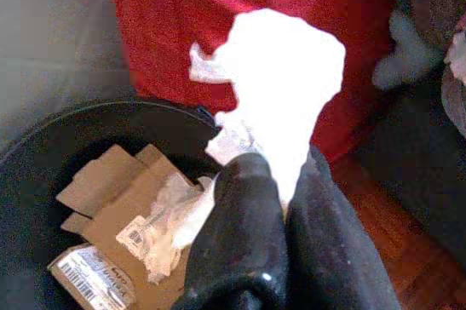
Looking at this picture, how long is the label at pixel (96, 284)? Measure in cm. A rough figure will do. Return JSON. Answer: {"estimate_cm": 9}
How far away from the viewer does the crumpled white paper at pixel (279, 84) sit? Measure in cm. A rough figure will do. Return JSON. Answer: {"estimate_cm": 9}
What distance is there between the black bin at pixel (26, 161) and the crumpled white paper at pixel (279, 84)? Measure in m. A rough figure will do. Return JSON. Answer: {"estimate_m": 0.36}
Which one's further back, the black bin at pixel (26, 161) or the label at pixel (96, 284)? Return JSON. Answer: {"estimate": "label"}
